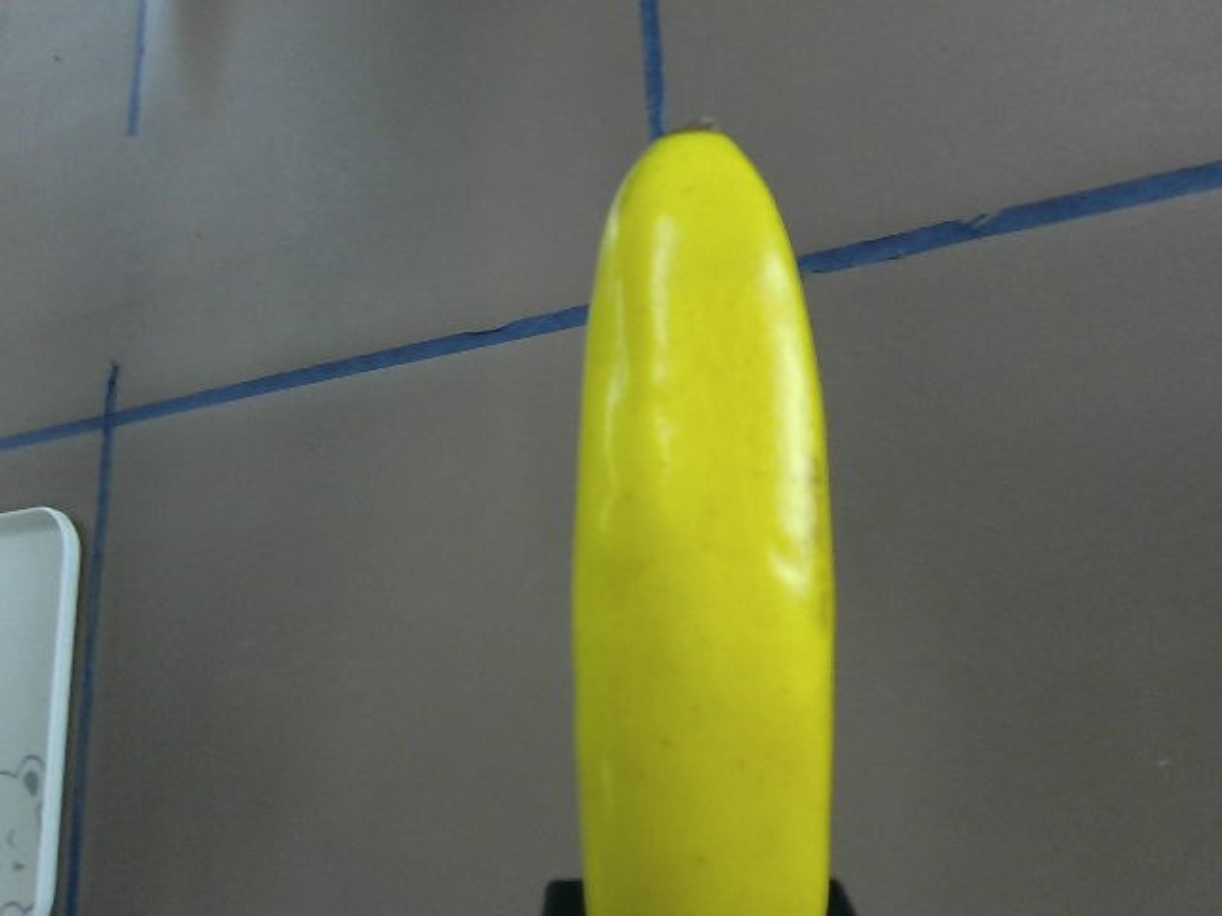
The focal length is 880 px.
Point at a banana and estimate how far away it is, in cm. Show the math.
Pixel: (701, 544)
Endpoints: (577, 522), (829, 522)
Span in the image = 829 - 577 = 252 px
Actual span ≈ 3.5 cm
Distance from the camera = focal length · actual span / span in the image = 880 · 3.5 / 252 = 12.2 cm
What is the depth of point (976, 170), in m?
0.35
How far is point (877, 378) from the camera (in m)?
0.35
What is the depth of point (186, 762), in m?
0.51
